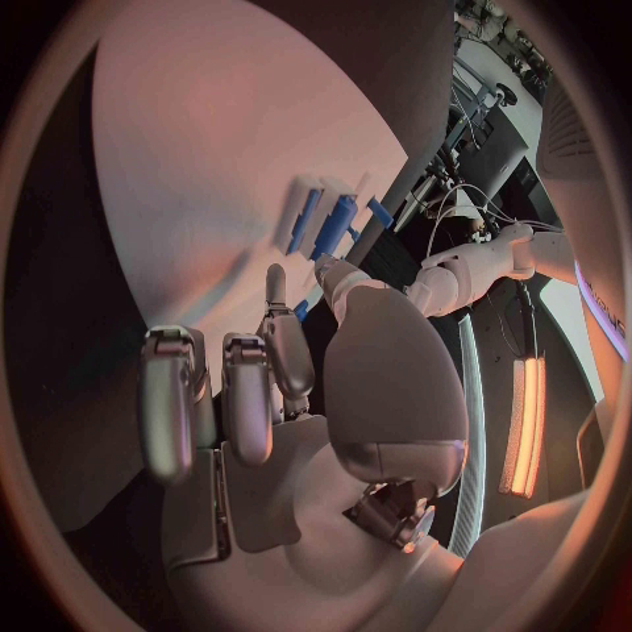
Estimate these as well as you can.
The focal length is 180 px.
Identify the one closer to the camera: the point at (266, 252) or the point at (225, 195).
the point at (225, 195)
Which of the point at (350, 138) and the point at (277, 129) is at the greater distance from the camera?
the point at (350, 138)
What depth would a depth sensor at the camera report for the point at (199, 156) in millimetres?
53 mm
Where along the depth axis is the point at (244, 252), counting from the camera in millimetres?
121 mm
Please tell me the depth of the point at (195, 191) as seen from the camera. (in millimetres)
62 mm
